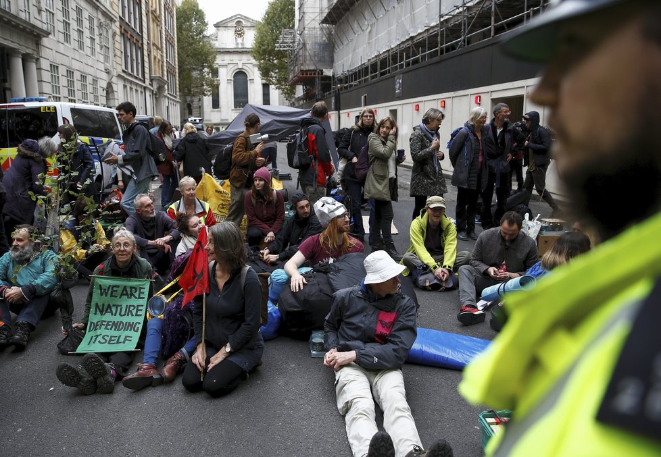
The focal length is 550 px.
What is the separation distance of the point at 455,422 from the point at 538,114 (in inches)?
255

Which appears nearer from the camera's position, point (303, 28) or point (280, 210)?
point (280, 210)

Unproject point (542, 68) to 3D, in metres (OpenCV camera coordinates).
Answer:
(0.28, -0.21, 0.73)

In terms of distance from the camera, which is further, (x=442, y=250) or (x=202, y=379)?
(x=442, y=250)

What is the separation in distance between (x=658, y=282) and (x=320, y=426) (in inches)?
138

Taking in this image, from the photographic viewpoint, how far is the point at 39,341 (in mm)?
5312

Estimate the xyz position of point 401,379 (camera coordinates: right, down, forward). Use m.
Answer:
(0.50, 1.07, 3.92)

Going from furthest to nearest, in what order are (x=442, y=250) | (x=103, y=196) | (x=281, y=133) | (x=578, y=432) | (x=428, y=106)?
(x=428, y=106), (x=281, y=133), (x=103, y=196), (x=442, y=250), (x=578, y=432)

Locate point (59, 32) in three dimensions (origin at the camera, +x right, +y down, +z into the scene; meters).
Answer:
(-11.26, -8.13, 22.98)

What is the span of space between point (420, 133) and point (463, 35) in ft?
32.7

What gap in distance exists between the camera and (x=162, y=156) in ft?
30.4

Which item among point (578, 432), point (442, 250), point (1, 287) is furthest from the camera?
point (442, 250)

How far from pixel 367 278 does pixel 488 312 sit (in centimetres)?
241

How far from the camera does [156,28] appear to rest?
5141cm

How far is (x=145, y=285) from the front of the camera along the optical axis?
5270 mm

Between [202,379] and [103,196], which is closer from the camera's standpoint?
[202,379]

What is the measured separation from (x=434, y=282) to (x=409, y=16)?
19.7m

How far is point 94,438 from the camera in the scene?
3619mm

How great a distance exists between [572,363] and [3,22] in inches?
826

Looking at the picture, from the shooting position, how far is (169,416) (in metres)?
3.89

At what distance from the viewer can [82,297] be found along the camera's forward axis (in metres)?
6.60

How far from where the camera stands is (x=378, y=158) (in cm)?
773

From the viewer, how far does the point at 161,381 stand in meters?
4.42
